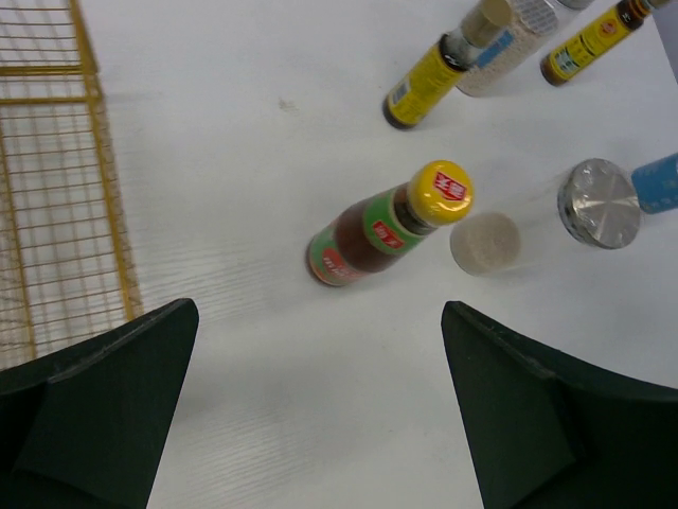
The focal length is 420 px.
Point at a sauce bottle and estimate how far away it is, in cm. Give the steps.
Position in the image: (385, 225)
Endpoints: (372, 197), (407, 251)
Apparent size = √((407 − 372)² + (251 − 197)²) = 64 px
Real size ≈ 3.9 cm
Depth = focal length × real size / apparent size = 420 × 3.9 / 64 = 25.6 cm
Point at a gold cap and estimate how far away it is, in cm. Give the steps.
Position in the image: (441, 190)
Endpoints: (418, 216), (464, 170)
Apparent size = √((464 − 418)² + (216 − 170)²) = 65 px
Real size ≈ 3.4 cm
Depth = focal length × real size / apparent size = 420 × 3.4 / 65 = 22.0 cm
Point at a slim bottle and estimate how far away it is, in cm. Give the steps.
Position in the image: (441, 68)
Endpoints: (432, 47), (462, 76)
Apparent size = √((462 − 432)² + (76 − 47)²) = 42 px
Real size ≈ 3.4 cm
Depth = focal length × real size / apparent size = 420 × 3.4 / 42 = 34.0 cm
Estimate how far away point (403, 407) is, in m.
0.375
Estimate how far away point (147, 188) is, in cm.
33.9
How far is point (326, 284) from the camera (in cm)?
37.3
